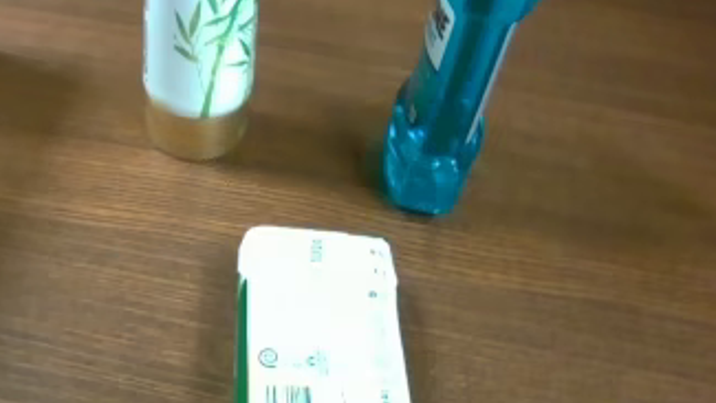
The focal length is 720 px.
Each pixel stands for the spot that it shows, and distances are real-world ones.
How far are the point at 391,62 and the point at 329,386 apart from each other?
0.230 m

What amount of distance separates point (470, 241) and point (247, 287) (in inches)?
4.54

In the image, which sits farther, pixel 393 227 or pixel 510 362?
pixel 393 227

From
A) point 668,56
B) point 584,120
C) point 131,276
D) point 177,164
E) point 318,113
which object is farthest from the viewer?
point 668,56

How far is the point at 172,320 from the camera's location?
261 millimetres

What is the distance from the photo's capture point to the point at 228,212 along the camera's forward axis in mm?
306

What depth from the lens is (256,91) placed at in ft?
1.213

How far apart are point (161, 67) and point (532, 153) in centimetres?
19.0

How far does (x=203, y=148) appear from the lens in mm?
320

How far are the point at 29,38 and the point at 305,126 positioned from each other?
0.159 meters

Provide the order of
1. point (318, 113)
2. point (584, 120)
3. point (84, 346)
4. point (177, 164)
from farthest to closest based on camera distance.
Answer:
point (584, 120) → point (318, 113) → point (177, 164) → point (84, 346)

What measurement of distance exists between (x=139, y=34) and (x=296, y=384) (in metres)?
0.246

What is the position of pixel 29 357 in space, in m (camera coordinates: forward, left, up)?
(0.238, 0.116, -0.055)

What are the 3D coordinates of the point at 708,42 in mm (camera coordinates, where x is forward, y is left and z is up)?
(488, -217, 99)

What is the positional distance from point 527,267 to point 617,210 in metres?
0.067

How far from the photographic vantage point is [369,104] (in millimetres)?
379

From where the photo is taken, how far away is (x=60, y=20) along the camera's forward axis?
38.4 centimetres

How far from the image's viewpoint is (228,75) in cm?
29.5

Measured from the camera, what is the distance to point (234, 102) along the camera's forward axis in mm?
309

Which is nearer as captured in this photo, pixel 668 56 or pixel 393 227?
pixel 393 227

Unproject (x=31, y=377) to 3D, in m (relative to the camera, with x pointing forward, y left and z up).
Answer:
(0.232, 0.113, -0.061)

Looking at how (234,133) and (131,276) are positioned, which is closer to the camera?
(131,276)

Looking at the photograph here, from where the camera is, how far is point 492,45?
0.267 meters
